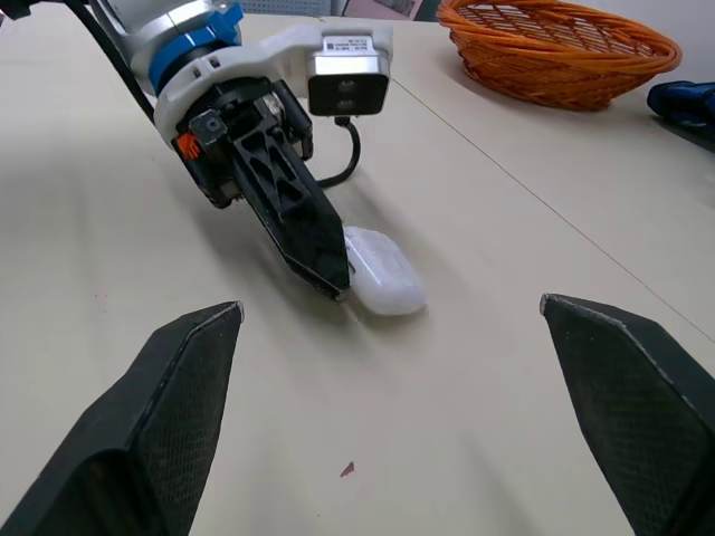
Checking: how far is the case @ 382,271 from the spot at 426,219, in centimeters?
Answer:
About 8.5 cm
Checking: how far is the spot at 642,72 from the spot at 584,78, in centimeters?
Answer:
About 5.5 cm
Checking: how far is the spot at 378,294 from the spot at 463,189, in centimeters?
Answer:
About 15.5 cm
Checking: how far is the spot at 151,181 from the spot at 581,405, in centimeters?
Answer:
About 26.9 cm
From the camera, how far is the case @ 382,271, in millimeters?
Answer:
About 216 mm
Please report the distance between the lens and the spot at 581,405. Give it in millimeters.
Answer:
About 88 mm
